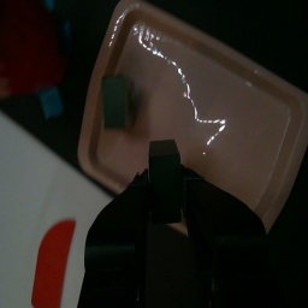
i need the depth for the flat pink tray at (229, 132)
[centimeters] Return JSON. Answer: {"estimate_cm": 20}
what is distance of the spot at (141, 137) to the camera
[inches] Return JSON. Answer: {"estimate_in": 8}
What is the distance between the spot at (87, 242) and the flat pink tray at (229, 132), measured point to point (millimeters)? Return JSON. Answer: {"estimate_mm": 169}
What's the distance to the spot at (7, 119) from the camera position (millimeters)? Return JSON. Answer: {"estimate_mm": 228}
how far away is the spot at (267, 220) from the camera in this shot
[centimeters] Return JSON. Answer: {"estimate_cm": 19}
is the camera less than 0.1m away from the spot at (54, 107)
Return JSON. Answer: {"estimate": false}
